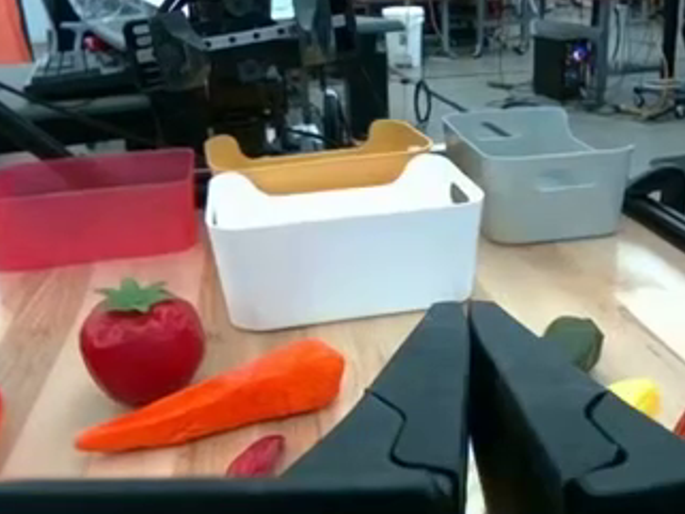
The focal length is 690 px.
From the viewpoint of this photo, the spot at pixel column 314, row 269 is 0.476 m away.
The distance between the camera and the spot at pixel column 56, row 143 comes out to 0.745 m.
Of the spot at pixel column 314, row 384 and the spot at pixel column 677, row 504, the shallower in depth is the spot at pixel column 677, row 504.
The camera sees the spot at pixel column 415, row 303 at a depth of 0.502 m.
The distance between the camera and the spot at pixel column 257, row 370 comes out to 0.392 m.
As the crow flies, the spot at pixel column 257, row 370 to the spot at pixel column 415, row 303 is 0.151 m.
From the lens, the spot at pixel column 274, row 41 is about 0.566 m away.
